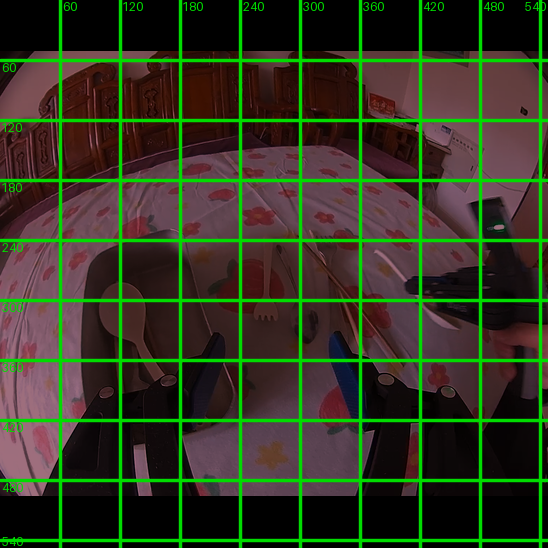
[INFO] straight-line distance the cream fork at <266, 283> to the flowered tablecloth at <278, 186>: 10.1 inches
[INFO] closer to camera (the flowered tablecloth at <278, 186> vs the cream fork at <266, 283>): the cream fork
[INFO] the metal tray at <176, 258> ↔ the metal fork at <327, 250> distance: 7.9 inches
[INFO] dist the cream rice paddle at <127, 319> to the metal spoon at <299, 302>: 7.3 inches
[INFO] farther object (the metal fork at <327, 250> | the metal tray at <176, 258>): the metal fork
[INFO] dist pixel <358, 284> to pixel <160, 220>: 12.5 inches
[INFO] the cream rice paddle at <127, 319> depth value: 7.3 inches
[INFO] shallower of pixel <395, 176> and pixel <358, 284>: pixel <358, 284>
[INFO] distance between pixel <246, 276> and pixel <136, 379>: 6.7 inches
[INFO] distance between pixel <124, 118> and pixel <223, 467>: 53.7 inches
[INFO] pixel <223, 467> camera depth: 5.0 inches
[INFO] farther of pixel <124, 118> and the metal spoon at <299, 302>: pixel <124, 118>
